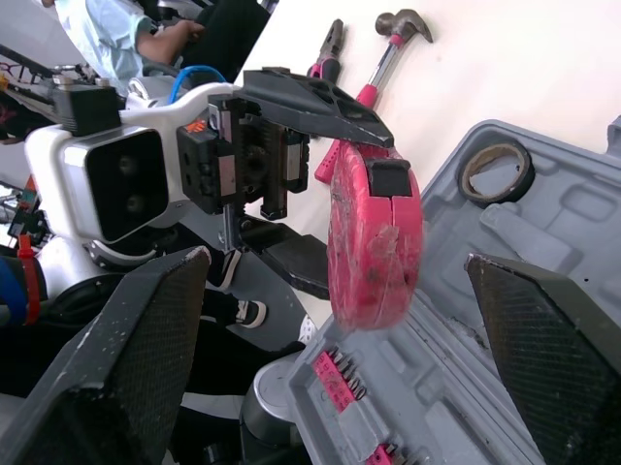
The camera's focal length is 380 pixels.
[request] what is distance between point 385,413 and point 149,263
Measure in cm. Format: JSON
[reply] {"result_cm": 20.5}
[request] Distance of point 353,379 from the lens? Measure in cm. Format: JSON
[reply] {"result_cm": 26.3}
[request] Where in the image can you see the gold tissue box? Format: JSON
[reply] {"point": null}
